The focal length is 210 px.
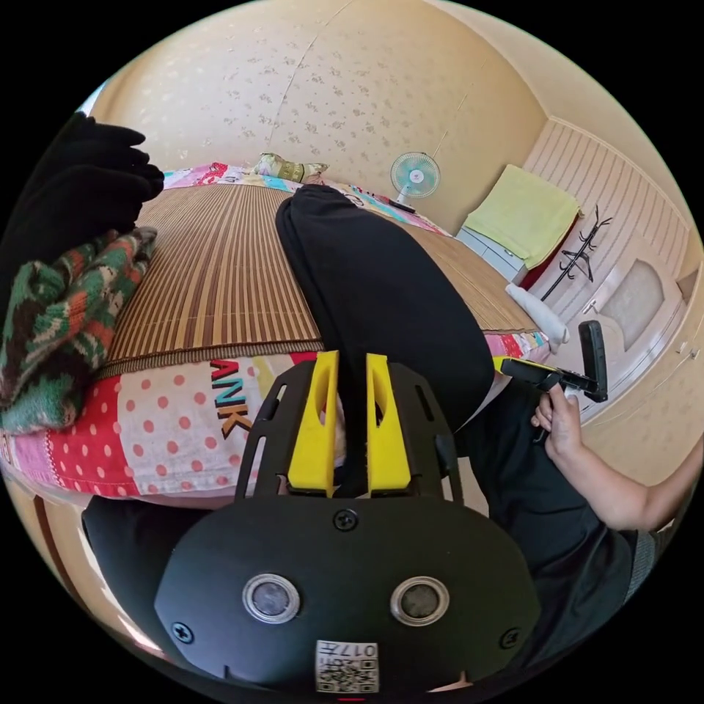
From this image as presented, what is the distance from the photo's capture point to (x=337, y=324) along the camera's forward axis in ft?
0.986

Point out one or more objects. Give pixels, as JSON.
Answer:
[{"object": "black pants", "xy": [367, 279]}, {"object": "bamboo mat", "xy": [213, 279]}, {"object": "knitted sweater", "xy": [59, 323]}, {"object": "coat stand", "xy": [579, 257]}]

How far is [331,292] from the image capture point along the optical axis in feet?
1.129

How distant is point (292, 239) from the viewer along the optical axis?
0.469m

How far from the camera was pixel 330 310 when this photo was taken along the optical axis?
12.47 inches

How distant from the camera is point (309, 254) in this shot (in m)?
0.403

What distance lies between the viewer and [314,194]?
800 mm
